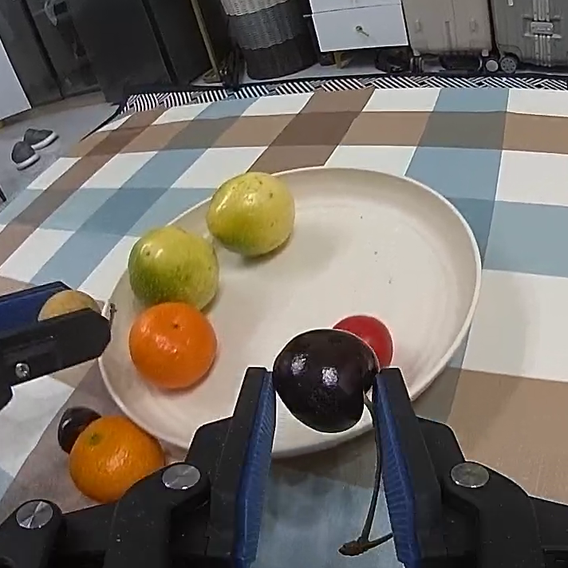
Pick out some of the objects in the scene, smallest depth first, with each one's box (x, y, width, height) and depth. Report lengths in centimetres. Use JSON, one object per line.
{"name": "yellow-green fruit", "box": [38, 290, 64, 31], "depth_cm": 16.6}
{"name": "red cherry tomato", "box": [334, 315, 59, 53], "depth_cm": 19.8}
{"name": "yellow-green fruit", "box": [128, 226, 91, 84], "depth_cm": 23.2}
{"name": "yellow-green fruit", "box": [207, 172, 88, 85], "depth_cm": 26.2}
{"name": "white plate", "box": [101, 168, 380, 288], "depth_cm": 27.2}

